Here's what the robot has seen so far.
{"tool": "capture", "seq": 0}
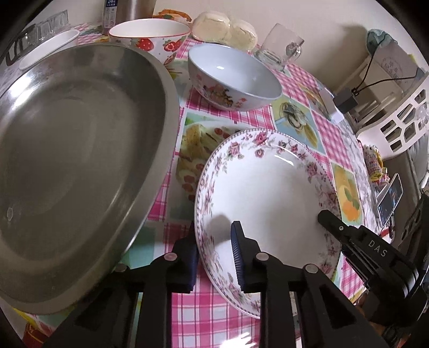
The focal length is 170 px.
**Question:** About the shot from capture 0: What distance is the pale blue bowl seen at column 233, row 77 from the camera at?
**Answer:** Approx. 18.9cm

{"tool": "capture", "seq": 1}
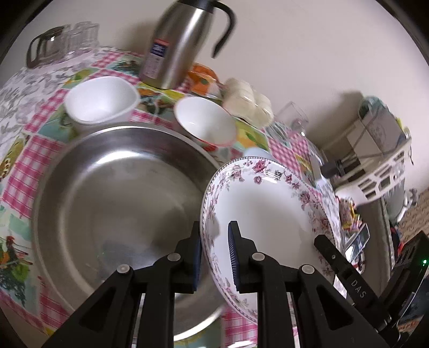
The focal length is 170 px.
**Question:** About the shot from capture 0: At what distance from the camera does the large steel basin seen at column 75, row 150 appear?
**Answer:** Approx. 8.8cm

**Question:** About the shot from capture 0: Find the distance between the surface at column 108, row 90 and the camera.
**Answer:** Approx. 10.8cm

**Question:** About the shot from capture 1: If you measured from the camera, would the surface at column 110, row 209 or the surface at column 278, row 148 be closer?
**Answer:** The surface at column 110, row 209

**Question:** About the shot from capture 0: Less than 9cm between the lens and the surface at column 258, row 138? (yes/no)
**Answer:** No

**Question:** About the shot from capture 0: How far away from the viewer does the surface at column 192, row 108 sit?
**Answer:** Approx. 17.2cm

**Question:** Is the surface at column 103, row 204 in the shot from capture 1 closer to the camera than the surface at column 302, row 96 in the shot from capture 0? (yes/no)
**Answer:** Yes

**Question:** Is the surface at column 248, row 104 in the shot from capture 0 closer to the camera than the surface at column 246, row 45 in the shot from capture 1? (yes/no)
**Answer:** Yes

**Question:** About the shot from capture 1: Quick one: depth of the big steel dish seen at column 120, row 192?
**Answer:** Approx. 16.2cm

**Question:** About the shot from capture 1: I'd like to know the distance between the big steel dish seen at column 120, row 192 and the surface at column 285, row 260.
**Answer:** Approx. 19.5cm

